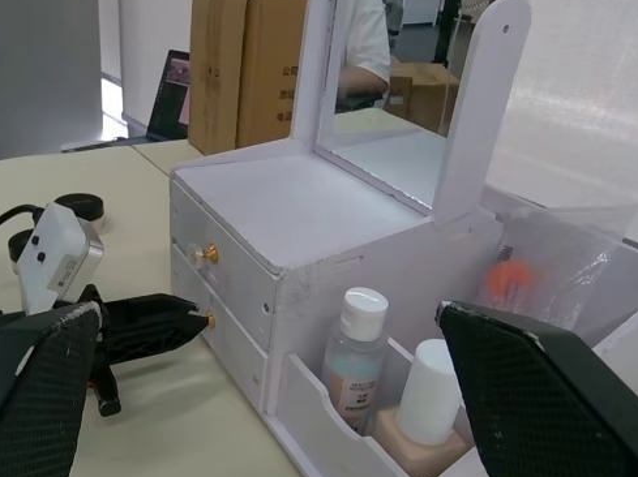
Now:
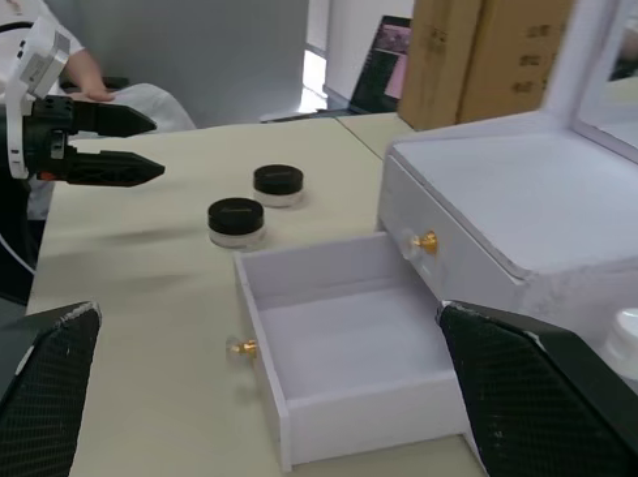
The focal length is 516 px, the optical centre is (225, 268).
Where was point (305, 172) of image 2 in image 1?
[105, 199]
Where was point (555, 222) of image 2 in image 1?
[301, 227]
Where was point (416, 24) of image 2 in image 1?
[194, 61]
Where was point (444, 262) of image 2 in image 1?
[224, 269]
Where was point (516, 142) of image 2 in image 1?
[273, 164]
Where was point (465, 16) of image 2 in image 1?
[231, 56]
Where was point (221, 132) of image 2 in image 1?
[16, 163]
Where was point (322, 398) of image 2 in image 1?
hidden
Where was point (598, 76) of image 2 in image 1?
[326, 110]
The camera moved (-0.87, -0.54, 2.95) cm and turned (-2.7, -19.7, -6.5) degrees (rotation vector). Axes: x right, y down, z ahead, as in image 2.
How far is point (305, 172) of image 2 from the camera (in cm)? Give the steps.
In image 1: (105, 199)
Lens distortion: small
Without the rotation = (105, 199) rotated by (2.7, 19.7, 6.5) degrees = (294, 172)
Parallax in x = 294 - 305 = -11 px
Pixels from centre = 294 - 225 = 69 px
Depth = (focal length · move right - pixels from centre · move ahead) / parallax = (516 · (-0.87) - 69 · 2.95) / (-11) = (-448.92 - 203.55) / (-11) = -652.47 / (-11) = 59.3 cm
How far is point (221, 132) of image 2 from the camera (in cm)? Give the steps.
In image 1: (16, 163)
Lens distortion: small
Without the rotation = (16, 163) rotated by (2.7, 19.7, 6.5) degrees = (216, 133)
Parallax in x = 216 - 221 = -5 px, too small to triangulate
Depth ≈ 71.7 cm
